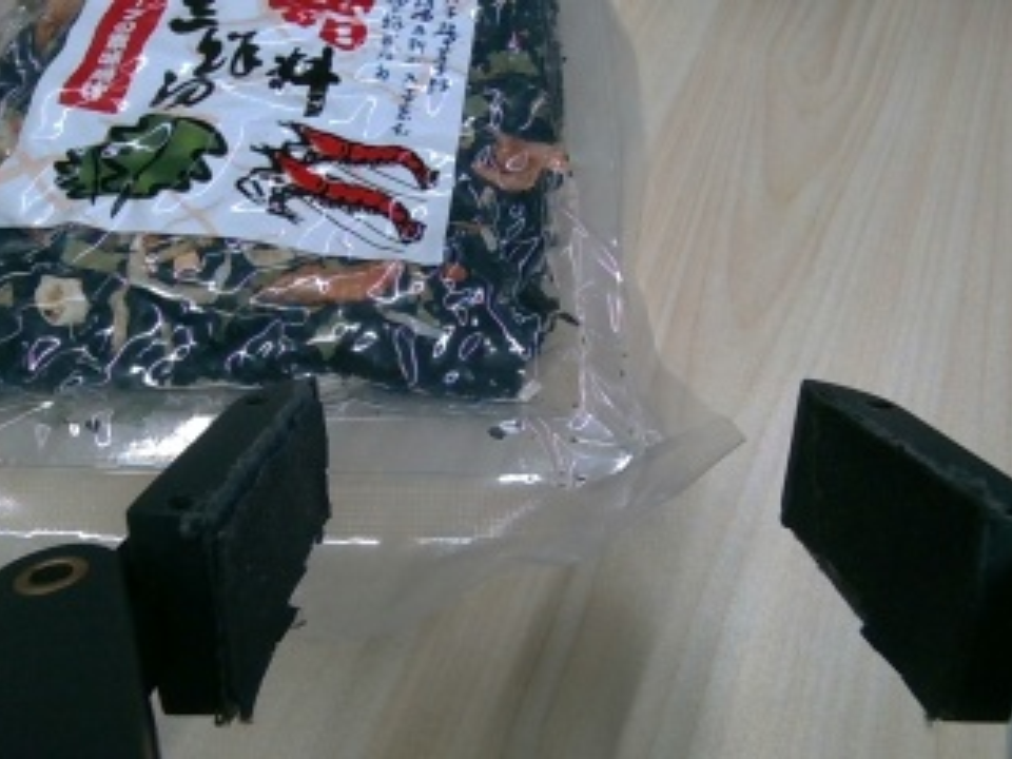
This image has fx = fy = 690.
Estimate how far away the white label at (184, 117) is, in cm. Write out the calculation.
True size ≈ 10.2 cm
Opposite edges: (33, 110), (457, 131)
Size in pixels = √((457 − 33)² + (131 − 110)²) = 425 px
Distance from the camera = focal length × true size / size in pixels = 690 × 10.2 / 425 = 16.6 cm
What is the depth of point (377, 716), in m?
0.122
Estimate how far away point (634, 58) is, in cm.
20.6
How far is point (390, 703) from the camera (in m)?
0.123
